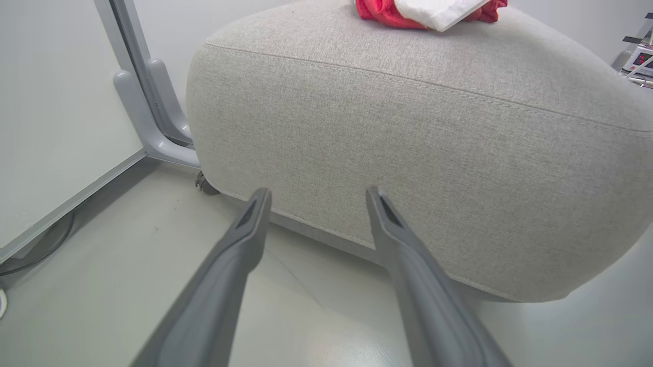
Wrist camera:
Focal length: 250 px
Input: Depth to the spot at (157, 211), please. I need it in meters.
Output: Around 0.513 m
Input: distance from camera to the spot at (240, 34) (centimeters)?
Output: Around 29.6 cm
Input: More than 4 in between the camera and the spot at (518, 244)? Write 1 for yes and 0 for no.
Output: 1
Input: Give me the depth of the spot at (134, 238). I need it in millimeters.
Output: Around 461 mm
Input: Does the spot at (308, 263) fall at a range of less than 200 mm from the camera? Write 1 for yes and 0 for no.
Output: 0
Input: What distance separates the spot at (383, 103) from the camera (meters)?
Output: Around 0.233 m
